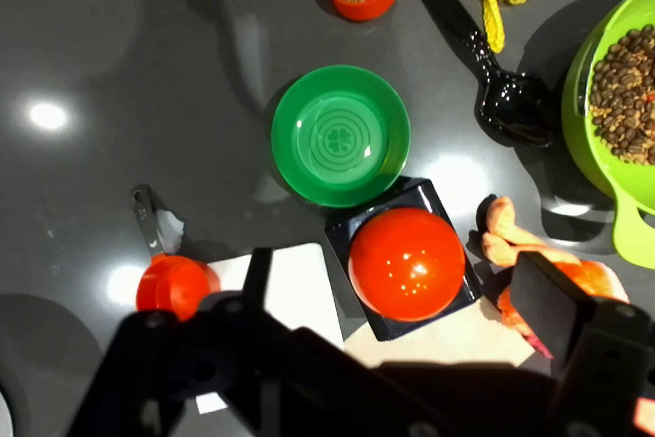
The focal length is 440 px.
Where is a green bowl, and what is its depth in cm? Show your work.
Pixel: (340, 136)
Edges: (340, 65), (340, 207)
Apparent size = 207 - 65 = 142 px
Physical size ≈ 12.3 cm
Distance = focal length * physical size / apparent size = 440 * 12.3 / 142 = 38.1 cm
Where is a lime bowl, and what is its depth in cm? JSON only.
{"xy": [648, 182], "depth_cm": 40.1}
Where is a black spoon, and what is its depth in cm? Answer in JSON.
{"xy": [510, 102], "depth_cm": 39.5}
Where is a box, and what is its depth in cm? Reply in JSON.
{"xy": [389, 328], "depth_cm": 36.9}
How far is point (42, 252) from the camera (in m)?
0.455
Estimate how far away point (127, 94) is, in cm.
43.2
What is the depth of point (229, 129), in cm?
43.1
